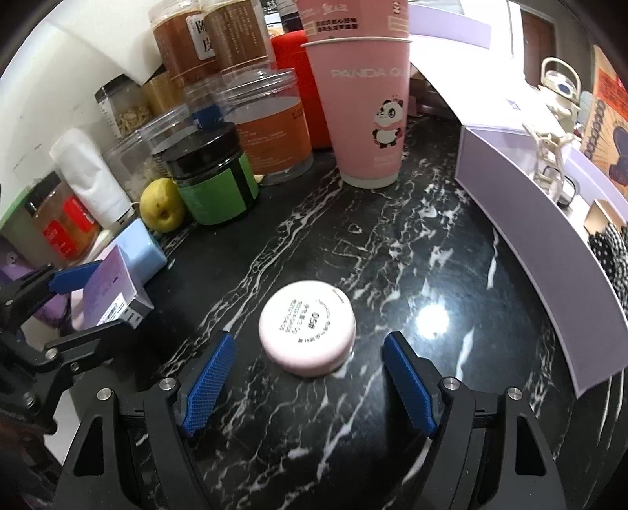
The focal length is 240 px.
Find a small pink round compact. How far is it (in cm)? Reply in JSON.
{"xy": [308, 321], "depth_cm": 11.5}
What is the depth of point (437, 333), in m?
0.119
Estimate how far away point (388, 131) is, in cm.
15.8
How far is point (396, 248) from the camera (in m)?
0.161
